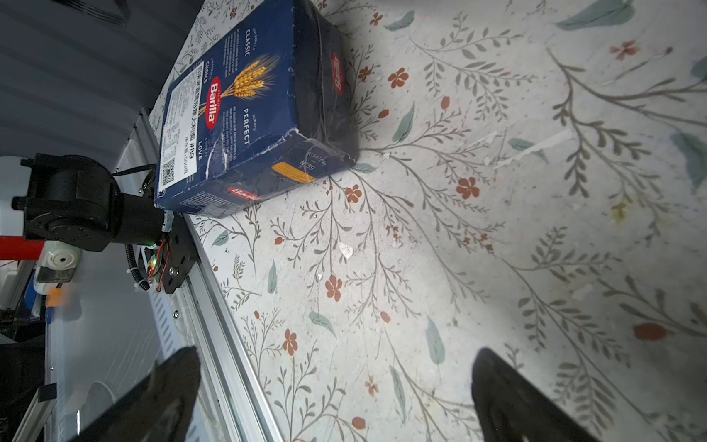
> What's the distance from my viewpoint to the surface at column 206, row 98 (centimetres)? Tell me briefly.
Estimated at 24.1 cm.
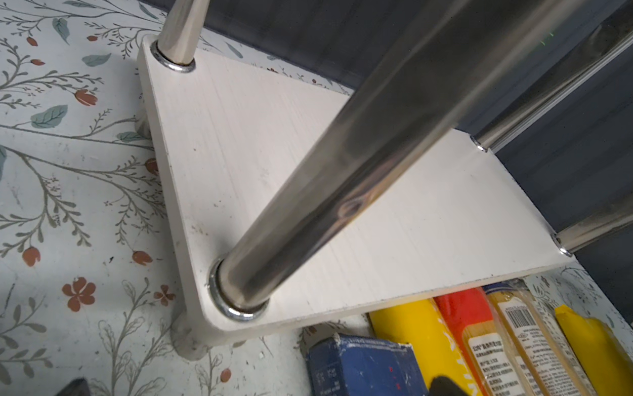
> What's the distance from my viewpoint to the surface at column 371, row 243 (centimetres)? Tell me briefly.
Estimated at 23.4 cm.
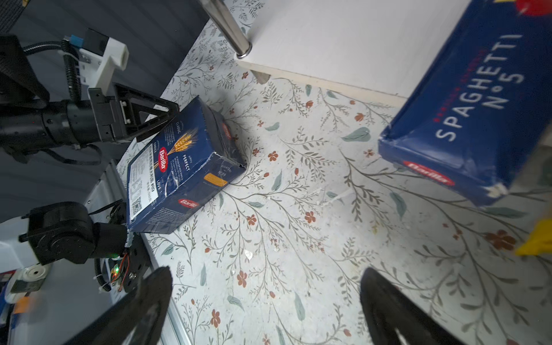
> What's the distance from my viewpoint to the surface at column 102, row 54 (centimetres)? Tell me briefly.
Estimated at 25.6 cm.
